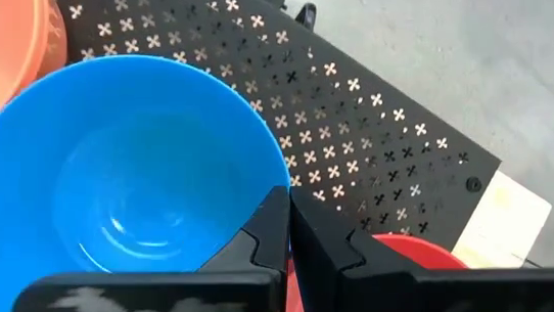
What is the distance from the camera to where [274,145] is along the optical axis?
0.120 metres

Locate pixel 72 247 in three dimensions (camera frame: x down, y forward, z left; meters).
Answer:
(0.040, 0.142, 0.090)

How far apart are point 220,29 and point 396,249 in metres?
0.138

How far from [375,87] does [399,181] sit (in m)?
0.055

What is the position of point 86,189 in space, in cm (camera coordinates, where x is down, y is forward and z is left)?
(1.5, 14.5, 8.5)

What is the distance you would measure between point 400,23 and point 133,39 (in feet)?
3.611

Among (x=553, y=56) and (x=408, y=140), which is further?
(x=553, y=56)

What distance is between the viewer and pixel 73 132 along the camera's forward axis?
0.133m

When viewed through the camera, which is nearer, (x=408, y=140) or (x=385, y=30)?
(x=408, y=140)

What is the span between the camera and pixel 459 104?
1129 mm

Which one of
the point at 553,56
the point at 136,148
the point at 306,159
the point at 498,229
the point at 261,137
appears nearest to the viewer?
the point at 261,137

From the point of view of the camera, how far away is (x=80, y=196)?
0.473ft

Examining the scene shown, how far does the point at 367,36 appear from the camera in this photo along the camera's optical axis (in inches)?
42.17

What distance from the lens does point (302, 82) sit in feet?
0.598

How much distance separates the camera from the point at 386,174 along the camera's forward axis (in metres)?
0.192

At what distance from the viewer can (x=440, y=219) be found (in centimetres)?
19.8

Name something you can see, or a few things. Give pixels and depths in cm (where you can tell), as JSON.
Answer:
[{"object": "red bowl", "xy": [410, 252]}, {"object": "blue bowl", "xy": [112, 191], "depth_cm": 15.0}]

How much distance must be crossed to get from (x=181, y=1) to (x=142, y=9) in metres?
0.021
